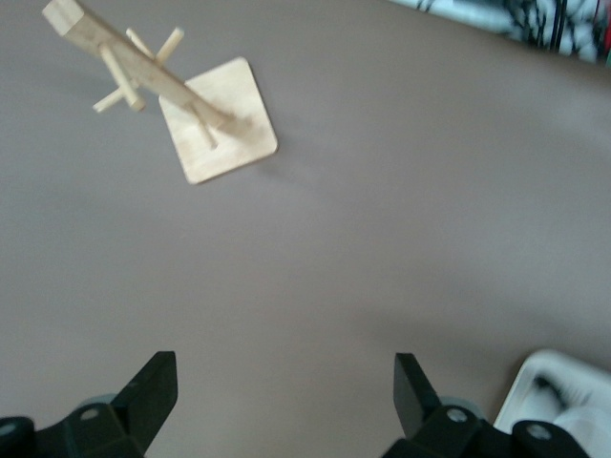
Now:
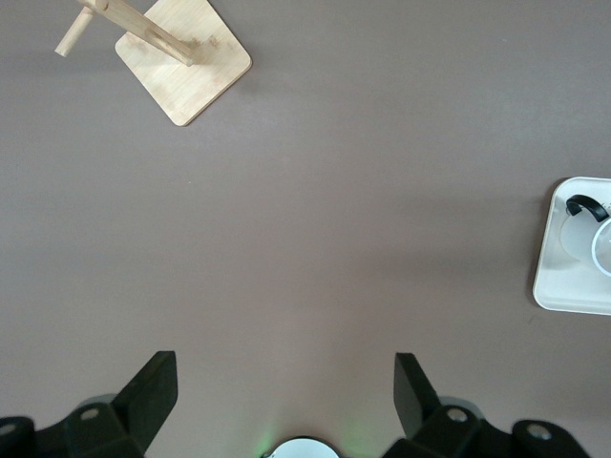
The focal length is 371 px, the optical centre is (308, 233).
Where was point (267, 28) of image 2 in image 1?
[301, 123]
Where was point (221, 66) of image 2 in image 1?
[249, 143]
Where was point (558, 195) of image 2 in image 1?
[528, 362]
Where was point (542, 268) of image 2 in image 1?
hidden
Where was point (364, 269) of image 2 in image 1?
[322, 373]
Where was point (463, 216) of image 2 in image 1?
[433, 352]
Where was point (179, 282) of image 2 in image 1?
[139, 327]
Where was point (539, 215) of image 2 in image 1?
[506, 375]
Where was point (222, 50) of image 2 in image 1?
[255, 129]
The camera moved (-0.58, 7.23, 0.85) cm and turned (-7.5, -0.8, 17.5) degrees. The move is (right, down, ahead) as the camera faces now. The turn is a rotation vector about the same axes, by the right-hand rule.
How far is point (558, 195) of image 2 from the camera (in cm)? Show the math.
In image 1: (528, 362)
Lens distortion: small
Without the rotation = (528, 362) rotated by (7.5, 0.8, -17.5) degrees = (551, 241)
Shift in y = 241 − 195 = 46 px
Pixels from centre = 241 − 233 = 8 px
Depth = (focal length × move down − pixels from centre × move ahead) / shift = (371 × 7.23 − 8 × 0.85) / 46 = (2682.33 − 6.8) / 46 = 2675.53 / 46 = 58.2 cm
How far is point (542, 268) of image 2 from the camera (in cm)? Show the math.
In image 1: hidden, so can't triangulate
Depth ≈ 60.0 cm
